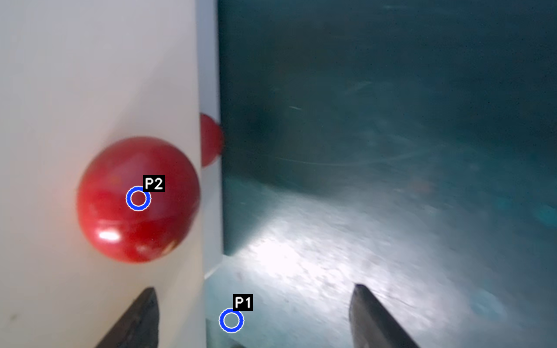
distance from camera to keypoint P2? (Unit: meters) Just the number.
0.089

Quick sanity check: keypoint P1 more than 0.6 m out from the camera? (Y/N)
N.

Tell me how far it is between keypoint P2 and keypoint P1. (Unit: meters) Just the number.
0.170

